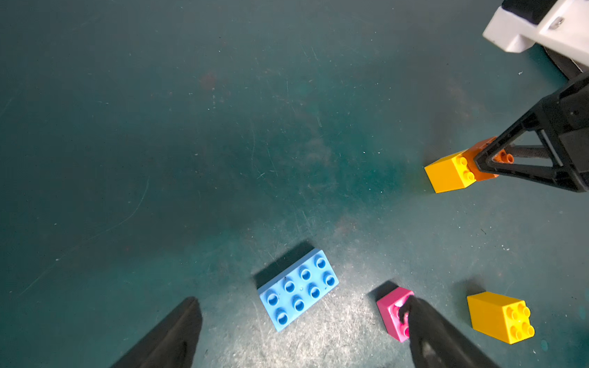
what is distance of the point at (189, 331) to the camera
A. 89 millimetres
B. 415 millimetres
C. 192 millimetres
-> A
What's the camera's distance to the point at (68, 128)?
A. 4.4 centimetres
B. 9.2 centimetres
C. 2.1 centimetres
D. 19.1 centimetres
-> D
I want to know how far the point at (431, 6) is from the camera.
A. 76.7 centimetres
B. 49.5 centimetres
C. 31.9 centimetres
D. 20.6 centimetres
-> C
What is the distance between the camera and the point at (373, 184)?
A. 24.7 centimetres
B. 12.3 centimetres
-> A
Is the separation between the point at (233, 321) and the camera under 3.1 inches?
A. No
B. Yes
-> A
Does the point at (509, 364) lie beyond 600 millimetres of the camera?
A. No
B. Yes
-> A
